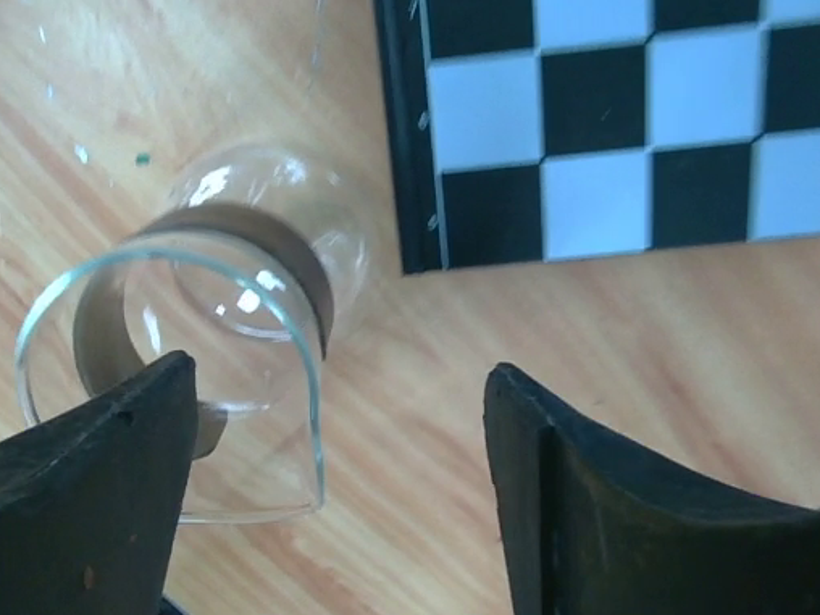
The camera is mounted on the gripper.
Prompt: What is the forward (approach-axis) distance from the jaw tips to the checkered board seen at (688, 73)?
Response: Approximately 11.5 cm.

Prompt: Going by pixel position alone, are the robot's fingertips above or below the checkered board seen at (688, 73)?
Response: Below.

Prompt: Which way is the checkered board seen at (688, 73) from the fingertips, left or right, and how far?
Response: 11.0 cm right.

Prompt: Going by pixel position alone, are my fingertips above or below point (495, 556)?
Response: Above.

